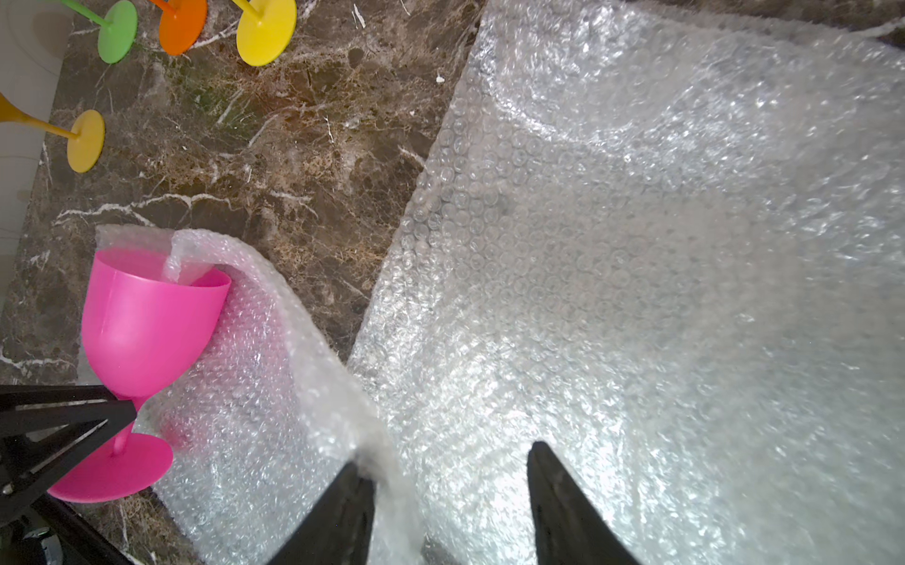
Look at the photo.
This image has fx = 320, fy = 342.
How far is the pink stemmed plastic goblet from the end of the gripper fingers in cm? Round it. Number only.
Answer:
26
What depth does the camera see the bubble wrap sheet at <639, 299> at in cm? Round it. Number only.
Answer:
17
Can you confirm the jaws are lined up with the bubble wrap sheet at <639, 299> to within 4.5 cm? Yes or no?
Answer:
No.
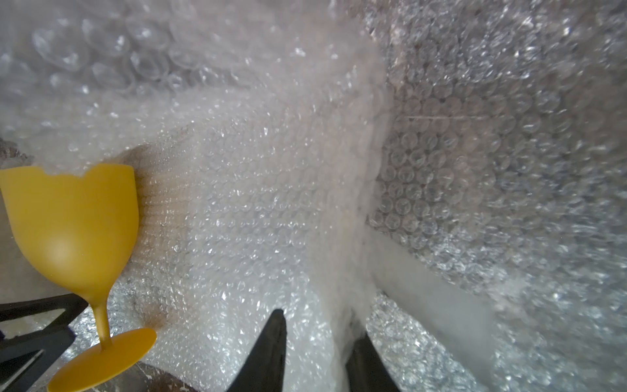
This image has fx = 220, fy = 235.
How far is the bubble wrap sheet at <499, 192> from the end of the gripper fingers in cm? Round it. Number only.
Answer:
12
